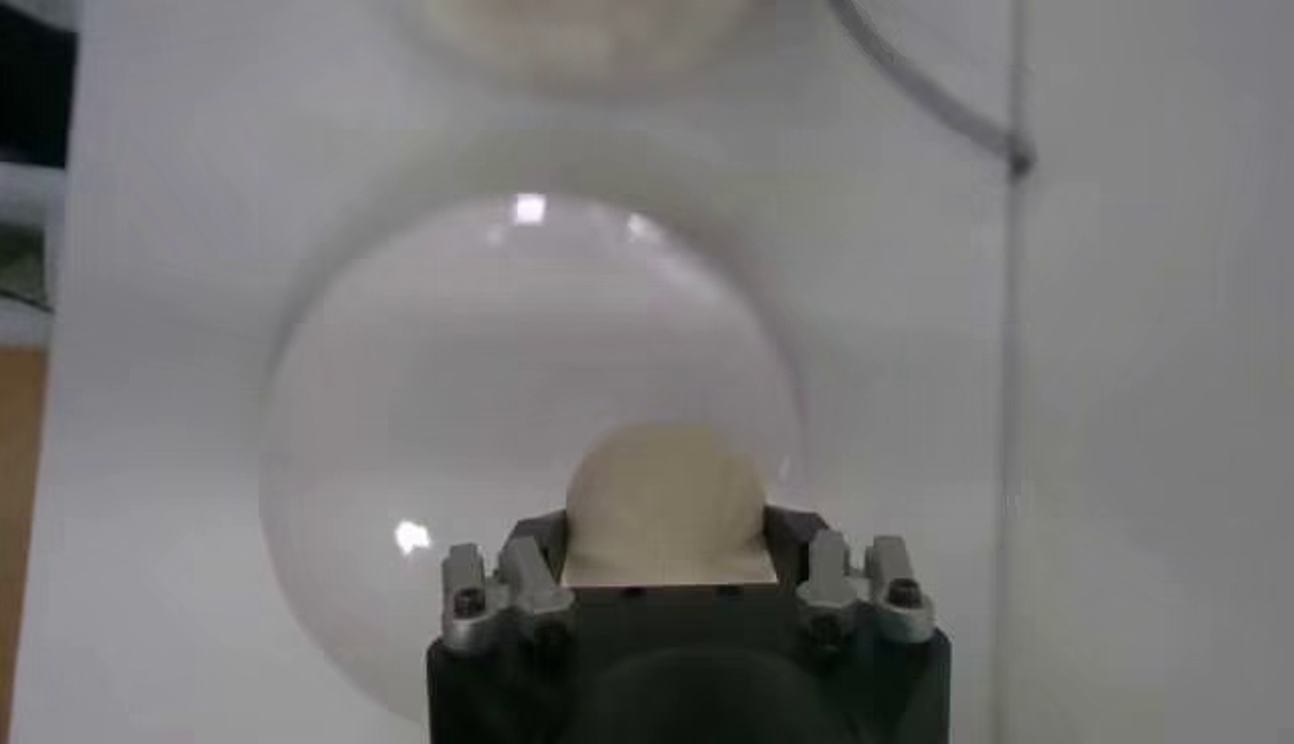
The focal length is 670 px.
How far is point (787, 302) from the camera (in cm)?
44.2
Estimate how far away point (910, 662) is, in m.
0.141
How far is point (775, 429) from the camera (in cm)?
42.5
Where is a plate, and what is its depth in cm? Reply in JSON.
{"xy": [407, 447], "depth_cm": 39.7}
